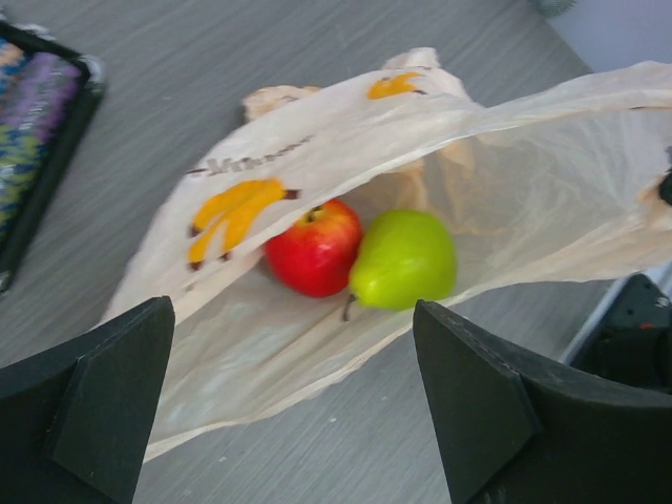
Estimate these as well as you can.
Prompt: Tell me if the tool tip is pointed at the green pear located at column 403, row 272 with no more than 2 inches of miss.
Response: No.

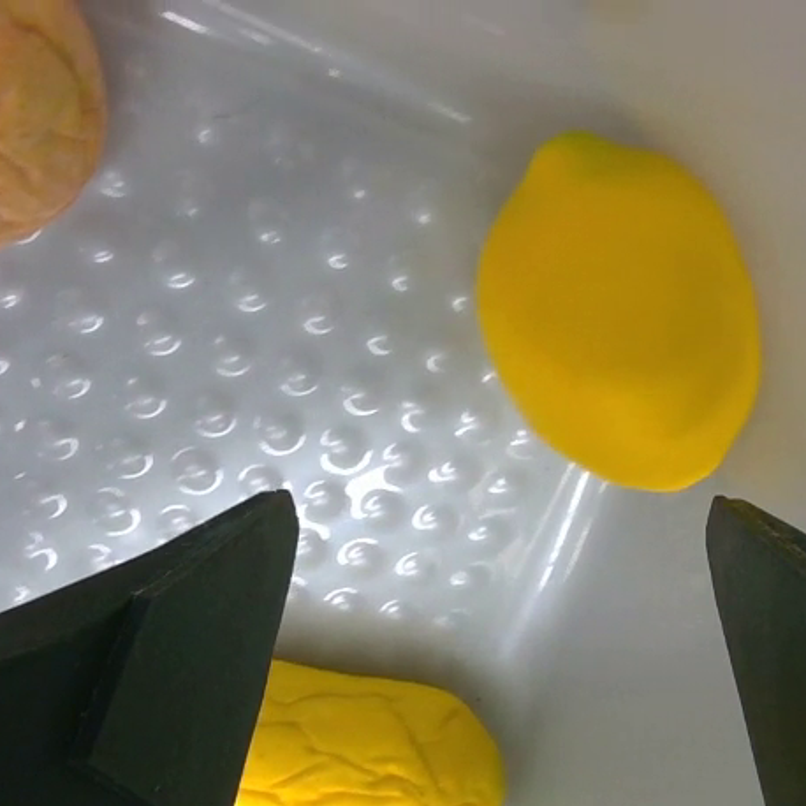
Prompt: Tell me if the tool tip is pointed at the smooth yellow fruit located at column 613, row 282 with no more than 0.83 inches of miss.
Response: No.

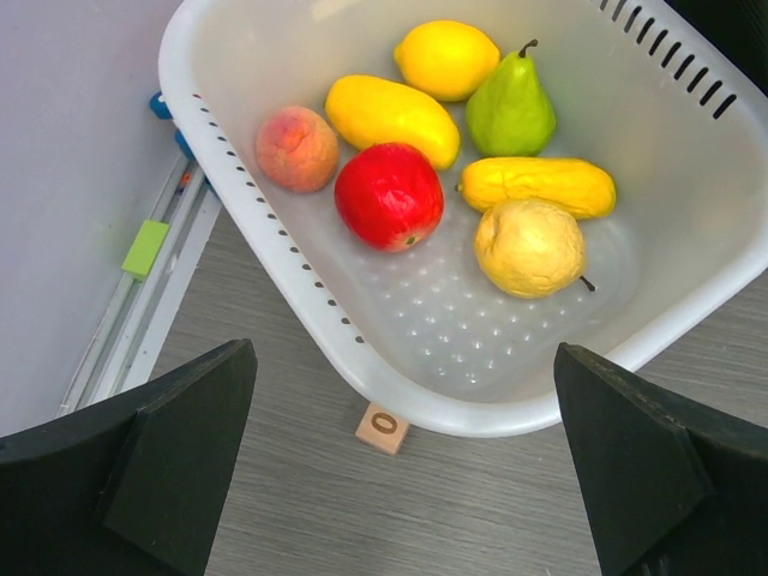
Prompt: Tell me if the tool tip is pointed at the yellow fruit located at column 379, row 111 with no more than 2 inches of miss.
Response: No.

